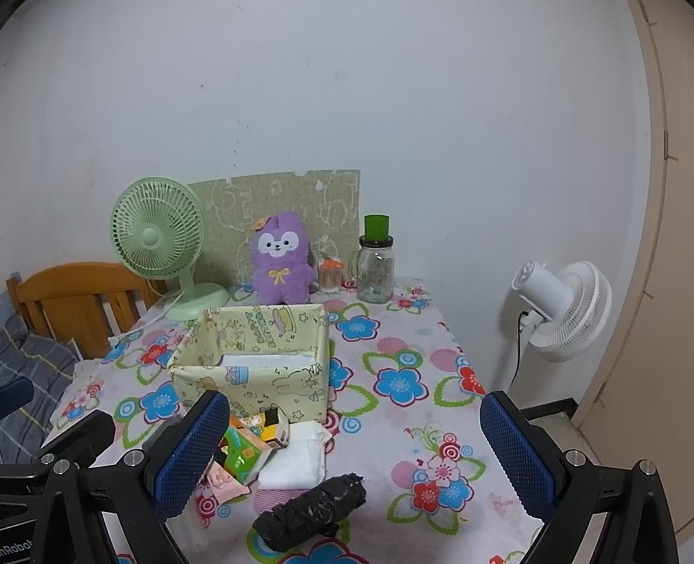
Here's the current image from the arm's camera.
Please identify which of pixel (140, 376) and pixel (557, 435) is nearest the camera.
pixel (140, 376)

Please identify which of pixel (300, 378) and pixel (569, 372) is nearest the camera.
pixel (300, 378)

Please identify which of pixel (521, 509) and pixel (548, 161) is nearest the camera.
pixel (521, 509)

